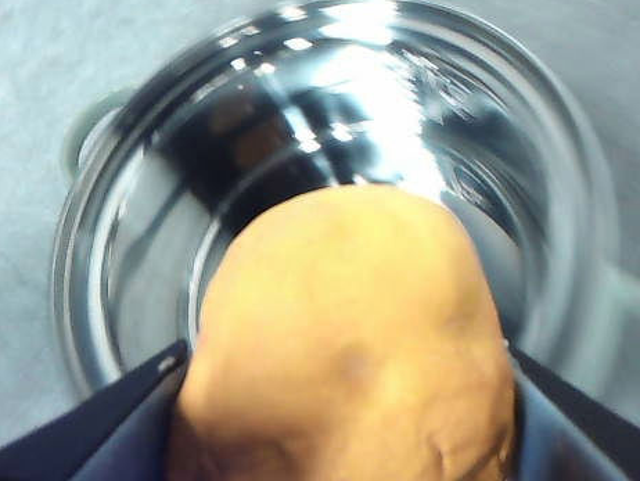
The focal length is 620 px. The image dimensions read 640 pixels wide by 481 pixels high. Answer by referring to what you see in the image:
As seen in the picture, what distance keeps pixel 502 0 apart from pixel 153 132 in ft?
0.904

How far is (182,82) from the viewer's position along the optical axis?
0.312 metres

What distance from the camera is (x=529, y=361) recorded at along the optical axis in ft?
0.388

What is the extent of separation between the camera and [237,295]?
100mm

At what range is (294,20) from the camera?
298mm

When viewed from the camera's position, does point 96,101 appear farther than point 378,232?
Yes

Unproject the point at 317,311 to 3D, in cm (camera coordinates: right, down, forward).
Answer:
(0.0, 1.0, 9.2)

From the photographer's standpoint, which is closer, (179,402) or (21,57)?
(179,402)

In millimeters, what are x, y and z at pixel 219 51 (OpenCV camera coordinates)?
(-49, -93, 308)

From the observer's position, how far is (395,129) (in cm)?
33.4

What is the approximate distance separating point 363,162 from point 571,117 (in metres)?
0.134

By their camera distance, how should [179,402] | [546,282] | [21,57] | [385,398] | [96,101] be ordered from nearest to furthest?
[385,398] → [179,402] → [546,282] → [96,101] → [21,57]

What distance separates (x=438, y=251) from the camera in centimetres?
9.9

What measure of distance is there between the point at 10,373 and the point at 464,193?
329mm

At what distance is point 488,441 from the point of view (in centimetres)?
9.5

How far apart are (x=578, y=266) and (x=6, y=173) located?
460 mm

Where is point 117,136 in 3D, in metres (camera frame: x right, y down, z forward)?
(-0.100, -0.052, 0.313)

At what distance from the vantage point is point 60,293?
0.939 ft

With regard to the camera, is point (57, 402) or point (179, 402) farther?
point (57, 402)

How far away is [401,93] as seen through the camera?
1.016 feet

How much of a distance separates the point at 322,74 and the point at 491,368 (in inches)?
9.50

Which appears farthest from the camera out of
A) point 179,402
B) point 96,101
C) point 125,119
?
point 96,101

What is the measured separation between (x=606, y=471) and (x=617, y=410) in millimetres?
271
